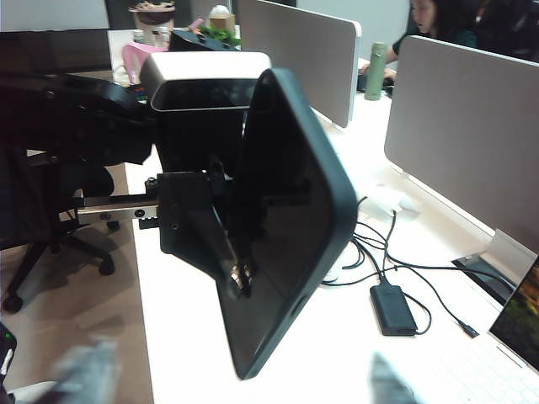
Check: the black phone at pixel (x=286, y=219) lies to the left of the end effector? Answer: Nope.
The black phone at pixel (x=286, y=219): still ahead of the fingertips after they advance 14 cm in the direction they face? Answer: Nope.
